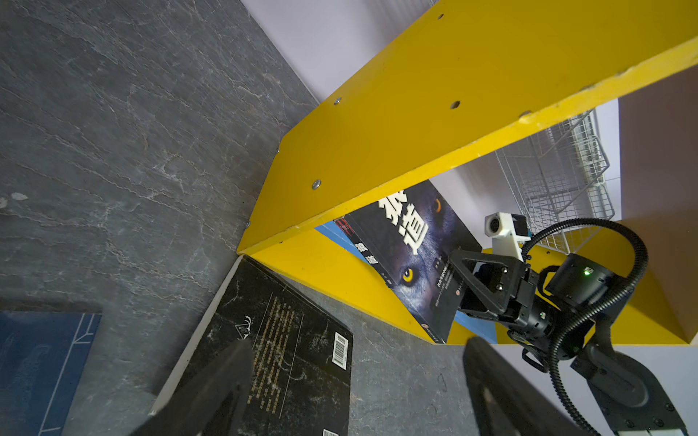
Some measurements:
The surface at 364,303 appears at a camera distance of 43.1 centimetres.
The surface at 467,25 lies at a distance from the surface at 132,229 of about 33.4 centimetres.
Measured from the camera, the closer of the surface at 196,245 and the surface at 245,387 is the surface at 245,387.
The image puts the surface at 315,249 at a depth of 37.9 centimetres.
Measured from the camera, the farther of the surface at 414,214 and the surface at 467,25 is the surface at 414,214.
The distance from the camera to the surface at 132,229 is 23.0 centimetres.
